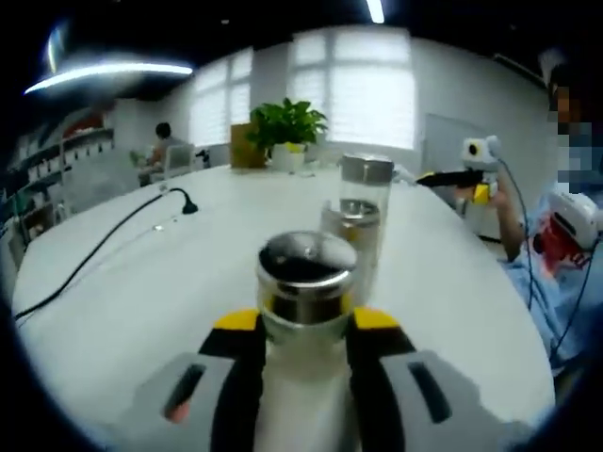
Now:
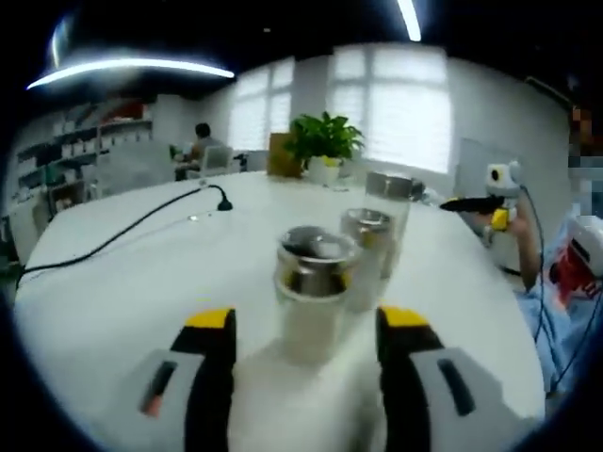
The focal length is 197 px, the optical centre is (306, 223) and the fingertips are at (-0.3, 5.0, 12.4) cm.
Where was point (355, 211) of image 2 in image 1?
[335, 204]
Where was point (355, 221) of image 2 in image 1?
[339, 217]
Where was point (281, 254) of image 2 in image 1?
[261, 275]
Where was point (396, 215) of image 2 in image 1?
[376, 200]
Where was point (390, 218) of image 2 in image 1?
[375, 209]
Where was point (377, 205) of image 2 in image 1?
[353, 192]
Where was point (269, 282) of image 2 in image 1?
[253, 297]
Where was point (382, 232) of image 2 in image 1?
[369, 226]
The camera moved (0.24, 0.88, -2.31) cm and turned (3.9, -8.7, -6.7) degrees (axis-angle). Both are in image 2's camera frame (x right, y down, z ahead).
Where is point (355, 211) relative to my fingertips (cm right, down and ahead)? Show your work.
Same point in image 1: (335, 204)
Lens distortion: too large to triangulate
Depth: about 16.5 cm
Right of the camera = (x - centre x) * depth / focal length = (355 - 306) * 16.5 / 197 = 4.1 cm
Down from the camera = (y - centre y) * depth / focal length = (211 - 223) * 16.5 / 197 = -1.0 cm
Offset = (right, down, depth) - fingertips = (4.1, -1.0, 16.5) - (-0.3, 5.0, 12.4) = (4.4, -6.0, 4.1) cm
Is that point where the fingertips would close? no
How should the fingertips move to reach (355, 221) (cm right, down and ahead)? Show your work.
Same point in image 1: (339, 217)
Lens distortion: too large to triangulate
Depth: about 14.8 cm
Right of the camera = (x - centre x) * depth / focal length = (355 - 306) * 14.8 / 197 = 3.7 cm
Down from the camera = (y - centre y) * depth / focal length = (221 - 223) * 14.8 / 197 = -0.2 cm
Offset = (right, down, depth) - fingertips = (3.7, -0.2, 14.8) - (-0.3, 5.0, 12.4) = (4.0, -5.2, 2.4) cm
Is that point where the fingertips would close? no
